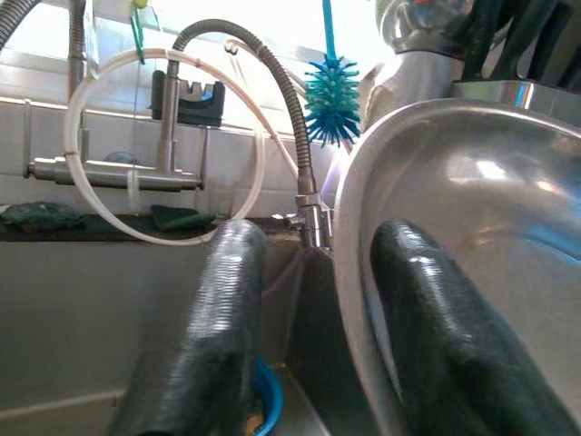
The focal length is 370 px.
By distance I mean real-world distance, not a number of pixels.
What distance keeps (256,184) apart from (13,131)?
28.3 centimetres

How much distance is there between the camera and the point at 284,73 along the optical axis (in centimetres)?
34.9

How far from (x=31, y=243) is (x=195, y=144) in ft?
0.694

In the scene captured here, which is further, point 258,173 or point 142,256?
point 258,173

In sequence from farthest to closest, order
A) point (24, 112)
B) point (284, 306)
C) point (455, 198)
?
1. point (284, 306)
2. point (24, 112)
3. point (455, 198)

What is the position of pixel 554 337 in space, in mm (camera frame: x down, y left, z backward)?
(44, -98, -135)

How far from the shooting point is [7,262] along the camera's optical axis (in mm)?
374

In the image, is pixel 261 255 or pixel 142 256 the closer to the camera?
pixel 261 255

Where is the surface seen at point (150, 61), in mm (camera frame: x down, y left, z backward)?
(-180, 163, -412)

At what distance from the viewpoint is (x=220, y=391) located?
59 mm

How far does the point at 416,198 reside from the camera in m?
0.148

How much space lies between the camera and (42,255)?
1.268 ft

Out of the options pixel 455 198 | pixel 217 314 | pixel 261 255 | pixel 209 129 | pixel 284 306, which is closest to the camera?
pixel 217 314

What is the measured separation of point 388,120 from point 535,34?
1.184ft

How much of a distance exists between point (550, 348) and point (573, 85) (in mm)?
397

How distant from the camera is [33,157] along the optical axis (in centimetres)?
38.9

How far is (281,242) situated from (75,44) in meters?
0.329

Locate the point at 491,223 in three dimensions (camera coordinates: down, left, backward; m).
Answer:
(0.002, -0.090, -0.163)

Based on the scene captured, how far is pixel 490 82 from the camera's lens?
383 mm

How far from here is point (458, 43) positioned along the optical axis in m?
0.442

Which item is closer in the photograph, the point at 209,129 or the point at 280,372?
the point at 209,129

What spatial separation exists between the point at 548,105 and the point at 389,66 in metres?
0.183

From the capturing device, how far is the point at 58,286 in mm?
403
